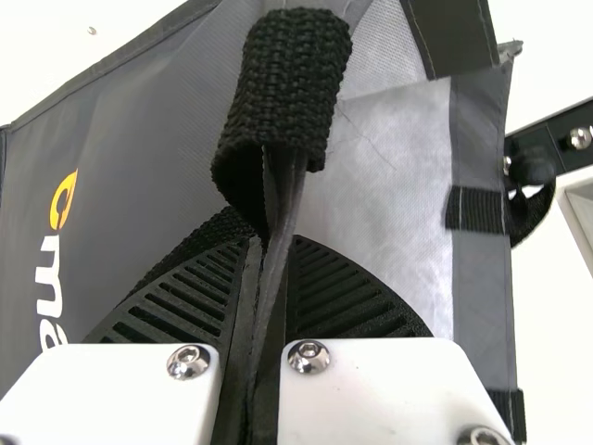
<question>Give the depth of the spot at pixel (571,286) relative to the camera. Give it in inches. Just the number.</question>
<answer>15.8</answer>
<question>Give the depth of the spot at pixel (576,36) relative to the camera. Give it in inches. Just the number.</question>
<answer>11.8</answer>
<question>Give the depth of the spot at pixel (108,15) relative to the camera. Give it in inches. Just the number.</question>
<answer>22.1</answer>
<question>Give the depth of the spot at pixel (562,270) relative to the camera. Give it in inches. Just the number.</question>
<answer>15.8</answer>
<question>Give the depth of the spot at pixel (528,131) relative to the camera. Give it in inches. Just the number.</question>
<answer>9.4</answer>
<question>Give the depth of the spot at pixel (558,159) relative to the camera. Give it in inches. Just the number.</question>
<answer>9.3</answer>
